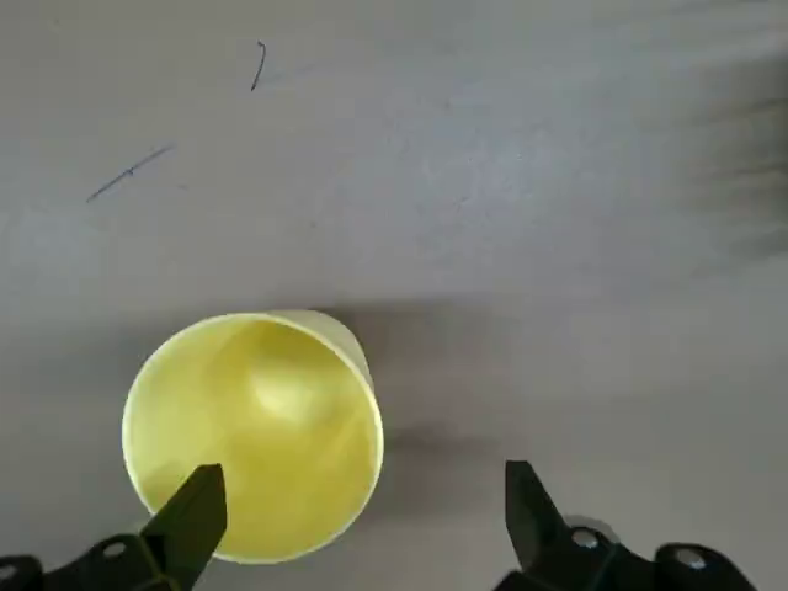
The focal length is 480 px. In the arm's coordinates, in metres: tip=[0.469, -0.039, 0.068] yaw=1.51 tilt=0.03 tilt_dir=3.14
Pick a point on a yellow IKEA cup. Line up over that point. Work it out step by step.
Yellow IKEA cup: at (259, 394)
Going straight down, the gripper lands at: (369, 464)
Error right in the image ≈ -0.052 m
Error up in the image ≈ 0.006 m
Image right, in the arm's axes = (cos(yaw), sin(yaw)) = (cos(1.51), sin(1.51)) = (0.061, 0.998)
Image up, in the arm's axes = (-sin(yaw), cos(yaw)) = (-0.998, 0.061)
Move = error right × image right + error up × image up = -0.052 × (0.061, 0.998) + 0.006 × (-0.998, 0.061) = (-0.009, -0.052) m
New position = tip + move = (0.469, -0.039) + (-0.009, -0.052) = (0.460, -0.091) m
Distance to move = √((-0.009)² + (-0.052)²) = 0.053 m
Lined up already (within 0.02 m)? 0.053 ≥ 0.02, so no
